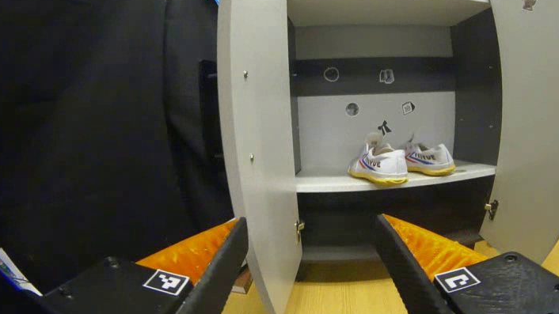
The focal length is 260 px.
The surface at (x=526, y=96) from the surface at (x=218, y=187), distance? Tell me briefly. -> A string stretched from the surface at (x=526, y=96) to the surface at (x=218, y=187) would measure 109.4 cm.
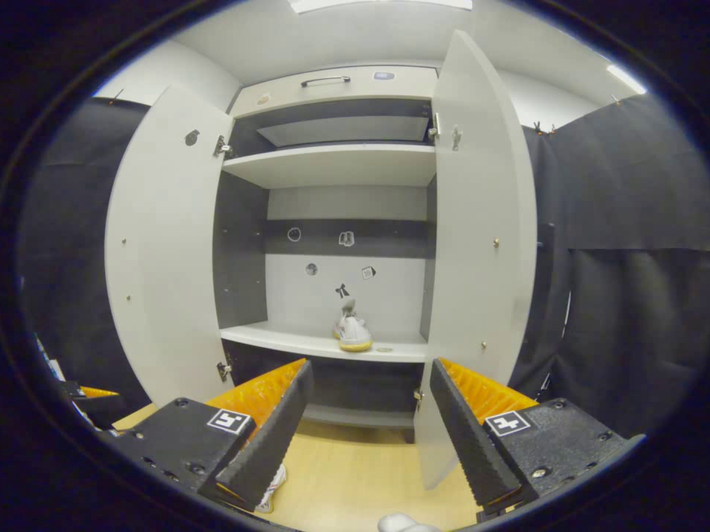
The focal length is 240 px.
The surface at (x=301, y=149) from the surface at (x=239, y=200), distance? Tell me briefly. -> A string stretched from the surface at (x=301, y=149) to the surface at (x=239, y=200) would measure 25.2 cm.
